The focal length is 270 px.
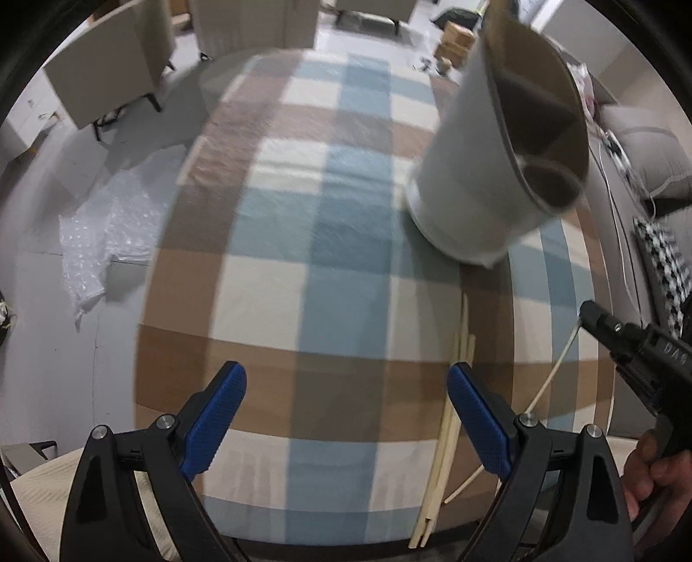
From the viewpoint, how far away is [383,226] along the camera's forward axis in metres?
0.21

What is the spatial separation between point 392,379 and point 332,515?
118mm

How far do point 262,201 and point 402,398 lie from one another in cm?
18.6

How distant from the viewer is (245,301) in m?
0.18

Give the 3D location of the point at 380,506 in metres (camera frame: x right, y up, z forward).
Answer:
(0.027, -0.163, 0.157)

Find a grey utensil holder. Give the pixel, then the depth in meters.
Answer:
(484, 173), 0.121 meters

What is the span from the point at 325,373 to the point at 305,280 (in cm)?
6.7

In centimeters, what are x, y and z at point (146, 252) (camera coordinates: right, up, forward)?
(-43.9, 9.4, 46.3)

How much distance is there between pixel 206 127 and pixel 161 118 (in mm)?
727

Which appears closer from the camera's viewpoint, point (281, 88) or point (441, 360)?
point (441, 360)

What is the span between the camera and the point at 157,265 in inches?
6.74

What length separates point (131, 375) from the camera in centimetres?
42.8

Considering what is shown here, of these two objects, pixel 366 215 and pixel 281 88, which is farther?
pixel 281 88

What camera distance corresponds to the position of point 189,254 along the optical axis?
178 mm

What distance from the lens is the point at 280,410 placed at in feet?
0.54

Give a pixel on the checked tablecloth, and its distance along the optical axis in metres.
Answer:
[329, 259], 0.195 metres

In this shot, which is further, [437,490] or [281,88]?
[281,88]

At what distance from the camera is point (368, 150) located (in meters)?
0.23

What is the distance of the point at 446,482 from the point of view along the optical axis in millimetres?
167
